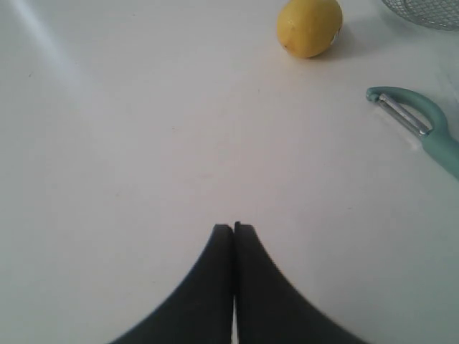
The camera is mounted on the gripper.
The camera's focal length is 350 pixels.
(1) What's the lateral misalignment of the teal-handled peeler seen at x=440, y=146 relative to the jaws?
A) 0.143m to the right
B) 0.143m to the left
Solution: A
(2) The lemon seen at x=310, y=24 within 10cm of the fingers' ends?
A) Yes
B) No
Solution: B
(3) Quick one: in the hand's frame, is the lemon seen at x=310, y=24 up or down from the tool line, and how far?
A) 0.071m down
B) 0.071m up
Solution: B
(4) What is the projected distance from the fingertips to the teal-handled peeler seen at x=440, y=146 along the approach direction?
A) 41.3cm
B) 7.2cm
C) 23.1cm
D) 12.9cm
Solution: D
